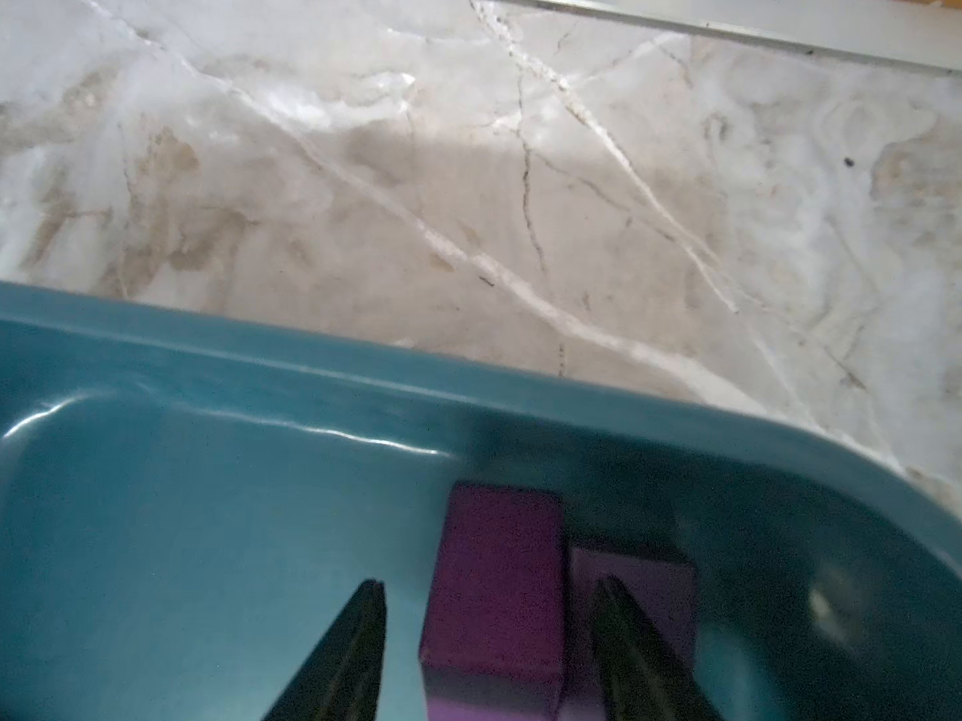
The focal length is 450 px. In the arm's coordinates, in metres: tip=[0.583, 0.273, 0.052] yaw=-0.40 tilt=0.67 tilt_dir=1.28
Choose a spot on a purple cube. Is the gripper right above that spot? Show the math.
Purple cube: at (493, 612)
Spot straight below the gripper: (494, 602)
Error right in the image ~ 0.000 m
Error up in the image ~ -0.002 m
Image right, in the arm's axes = (cos(yaw), sin(yaw)) = (cos(-0.40), sin(-0.40)) = (0.921, -0.389)
Image up, in the arm's axes = (-sin(yaw), cos(yaw)) = (0.389, 0.921)
Move = error right * image right + error up * image up = 0.000 * (0.921, -0.389) + (-0.002) * (0.389, 0.921) = (-0.001, -0.002) m
Goal = tip + move = (0.583, 0.273) + (-0.001, -0.002) = (0.582, 0.271) m
Length of the move = sqrt((-0.001)**2 + (-0.002)**2) = 0.002 m
Lined up (within 0.02 m)? 0.002 < 0.02, so yes
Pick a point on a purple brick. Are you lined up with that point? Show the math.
Purple brick: at (661, 582)
Spot straight below the gripper: (494, 602)
Error right in the image ~ 0.038 m
Error up in the image ~ 0.003 m
Image right, in the arm's axes = (cos(yaw), sin(yaw)) = (cos(-0.40), sin(-0.40)) = (0.921, -0.389)
Image up, in the arm's axes = (-sin(yaw), cos(yaw)) = (0.389, 0.921)
Move = error right * image right + error up * image up = 0.038 * (0.921, -0.389) + 0.003 * (0.389, 0.921) = (0.036, -0.012) m
Goal = tip + move = (0.583, 0.273) + (0.036, -0.012) = (0.619, 0.261) m
Length of the move = sqrt(0.036**2 + (-0.012)**2) = 0.038 m
Lined up (within 0.02 m)? 0.038 >= 0.02, so no
